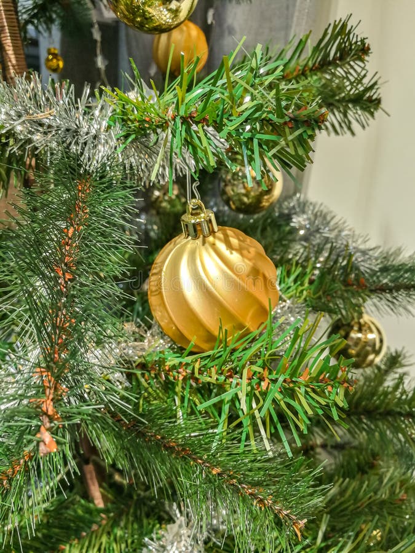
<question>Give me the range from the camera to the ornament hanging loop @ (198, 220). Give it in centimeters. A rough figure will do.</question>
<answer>Around 30 centimetres</answer>
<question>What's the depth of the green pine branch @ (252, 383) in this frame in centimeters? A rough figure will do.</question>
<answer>Around 28 centimetres</answer>
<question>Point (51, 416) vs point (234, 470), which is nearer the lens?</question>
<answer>Point (51, 416)</answer>
